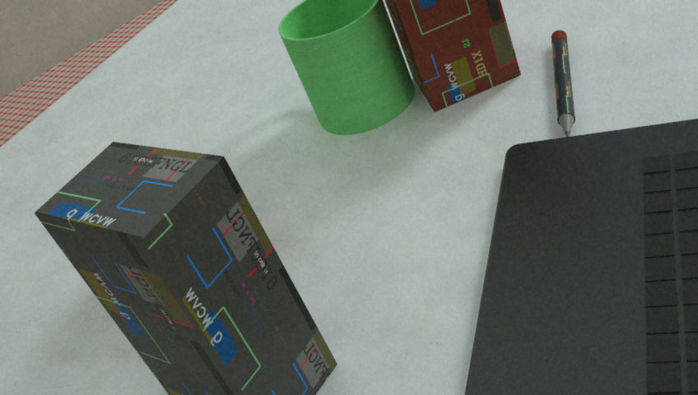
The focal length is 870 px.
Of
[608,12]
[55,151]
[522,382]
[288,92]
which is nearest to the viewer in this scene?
[522,382]

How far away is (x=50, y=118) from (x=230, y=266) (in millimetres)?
623

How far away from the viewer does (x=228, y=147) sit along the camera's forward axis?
79.2 cm

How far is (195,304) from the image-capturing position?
43.6 centimetres

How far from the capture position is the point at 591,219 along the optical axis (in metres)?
0.535

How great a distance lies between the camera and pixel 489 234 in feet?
1.891

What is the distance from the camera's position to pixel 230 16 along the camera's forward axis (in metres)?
1.040

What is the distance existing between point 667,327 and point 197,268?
0.245 metres

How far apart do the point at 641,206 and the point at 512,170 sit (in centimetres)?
10.0

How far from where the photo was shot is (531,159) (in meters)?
0.602

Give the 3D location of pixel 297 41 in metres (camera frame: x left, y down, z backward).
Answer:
(0.041, -0.124, -0.688)

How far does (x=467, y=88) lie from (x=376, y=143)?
8.7 cm

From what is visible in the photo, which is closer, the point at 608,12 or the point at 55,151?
the point at 608,12

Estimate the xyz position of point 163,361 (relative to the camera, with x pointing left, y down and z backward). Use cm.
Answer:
(11.0, 9.7, -51.2)

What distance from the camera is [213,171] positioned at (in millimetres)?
435

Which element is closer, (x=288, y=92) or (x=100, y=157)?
(x=100, y=157)

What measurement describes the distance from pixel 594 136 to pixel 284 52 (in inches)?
15.99

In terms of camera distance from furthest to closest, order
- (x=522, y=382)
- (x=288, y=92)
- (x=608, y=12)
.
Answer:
(x=288, y=92) > (x=608, y=12) > (x=522, y=382)

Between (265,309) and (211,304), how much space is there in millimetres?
41

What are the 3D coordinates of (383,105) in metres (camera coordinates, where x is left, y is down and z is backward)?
(-0.029, -0.076, -0.720)

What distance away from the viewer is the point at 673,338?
44.5 cm

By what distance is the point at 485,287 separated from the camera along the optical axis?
522 mm

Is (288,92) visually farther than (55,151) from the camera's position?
No
